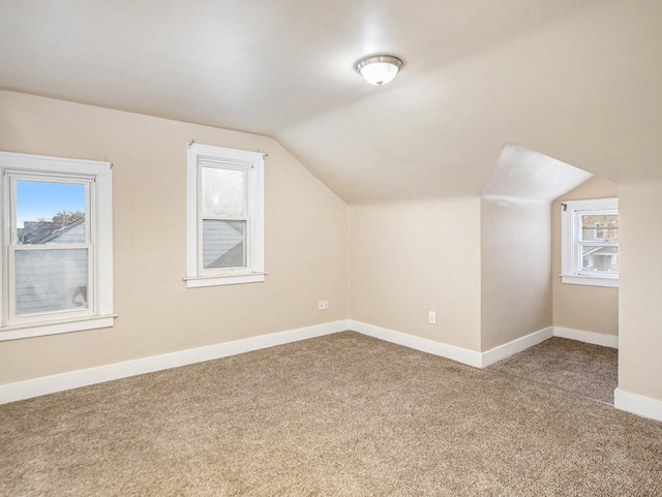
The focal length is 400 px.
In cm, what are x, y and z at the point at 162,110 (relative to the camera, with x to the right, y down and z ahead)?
(-145, -120, 344)

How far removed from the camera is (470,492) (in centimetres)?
197

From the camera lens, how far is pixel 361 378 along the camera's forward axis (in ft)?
11.5

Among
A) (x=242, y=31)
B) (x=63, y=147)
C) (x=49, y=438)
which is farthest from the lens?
(x=63, y=147)

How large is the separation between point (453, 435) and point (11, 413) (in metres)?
3.07

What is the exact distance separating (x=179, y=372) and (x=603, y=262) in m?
4.73

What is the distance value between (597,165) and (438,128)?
3.78ft

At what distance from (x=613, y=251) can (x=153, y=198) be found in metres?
4.95

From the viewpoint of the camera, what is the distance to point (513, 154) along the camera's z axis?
325 centimetres

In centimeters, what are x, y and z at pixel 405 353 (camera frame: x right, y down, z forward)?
(79, 111, 418)

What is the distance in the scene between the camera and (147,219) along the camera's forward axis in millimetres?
3639

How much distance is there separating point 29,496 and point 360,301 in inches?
144

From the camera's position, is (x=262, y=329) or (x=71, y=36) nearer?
(x=71, y=36)

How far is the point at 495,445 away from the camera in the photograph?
239cm

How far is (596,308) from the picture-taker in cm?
453

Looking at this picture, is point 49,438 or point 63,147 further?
point 63,147

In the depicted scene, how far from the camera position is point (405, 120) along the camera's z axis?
3154 millimetres

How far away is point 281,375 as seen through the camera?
11.8ft

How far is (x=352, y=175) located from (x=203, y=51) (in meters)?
2.30

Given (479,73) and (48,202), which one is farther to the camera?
(48,202)

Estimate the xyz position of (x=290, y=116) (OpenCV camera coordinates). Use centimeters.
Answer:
(-37, -118, 355)

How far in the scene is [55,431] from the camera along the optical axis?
259cm

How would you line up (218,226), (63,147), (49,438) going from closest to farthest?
(49,438) → (63,147) → (218,226)
